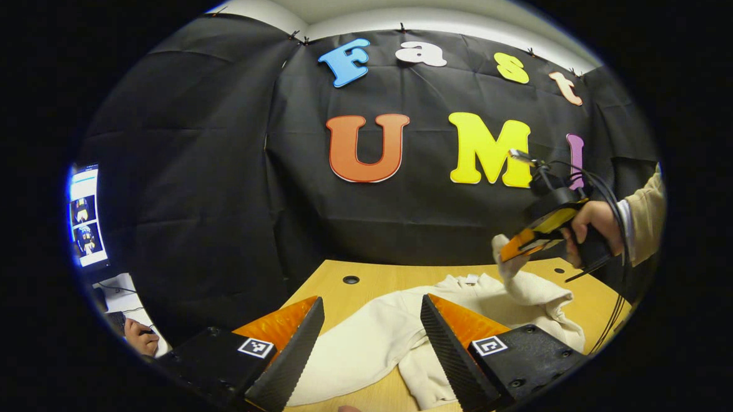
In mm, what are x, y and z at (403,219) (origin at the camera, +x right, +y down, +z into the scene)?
(125, 51, 664)

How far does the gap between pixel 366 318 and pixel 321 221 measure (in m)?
0.448

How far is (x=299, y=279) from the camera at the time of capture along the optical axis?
0.800 m

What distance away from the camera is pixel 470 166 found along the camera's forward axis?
0.594 meters

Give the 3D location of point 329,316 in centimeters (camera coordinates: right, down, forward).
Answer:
(-8.8, 28.8, 39.3)

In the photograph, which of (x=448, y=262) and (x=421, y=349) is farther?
(x=448, y=262)

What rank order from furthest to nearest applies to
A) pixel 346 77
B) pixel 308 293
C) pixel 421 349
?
pixel 346 77, pixel 308 293, pixel 421 349

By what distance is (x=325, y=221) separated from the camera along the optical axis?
2.375 ft

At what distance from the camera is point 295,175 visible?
0.714 meters

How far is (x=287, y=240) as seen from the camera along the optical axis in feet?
2.548

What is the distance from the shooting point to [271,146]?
2.357 ft

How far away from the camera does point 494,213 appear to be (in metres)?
0.591

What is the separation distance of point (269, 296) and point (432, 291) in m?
0.687

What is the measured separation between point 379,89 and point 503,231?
76.6 centimetres

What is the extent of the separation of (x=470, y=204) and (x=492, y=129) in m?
0.330

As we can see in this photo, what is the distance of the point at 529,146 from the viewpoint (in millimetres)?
537

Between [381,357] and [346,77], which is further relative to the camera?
[346,77]
